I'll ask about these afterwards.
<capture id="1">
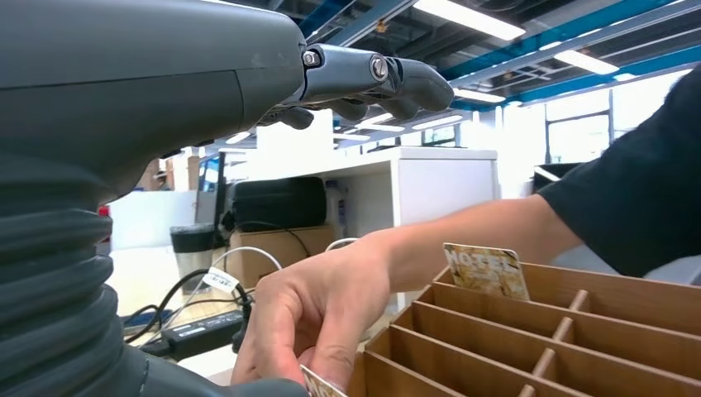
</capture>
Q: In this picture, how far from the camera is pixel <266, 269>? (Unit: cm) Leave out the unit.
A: 77.8
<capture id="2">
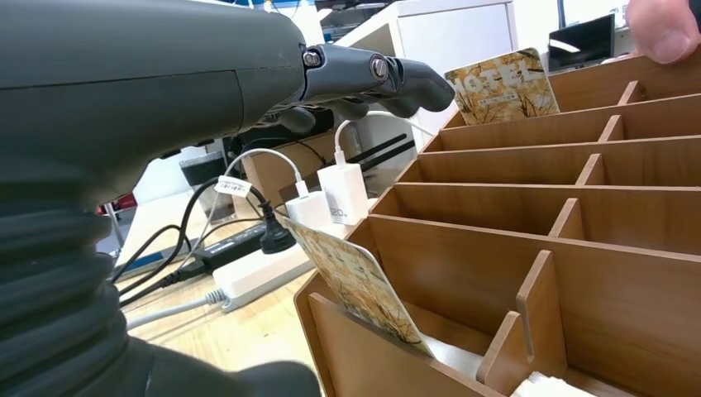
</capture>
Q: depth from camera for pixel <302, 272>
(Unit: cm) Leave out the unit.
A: 36.0
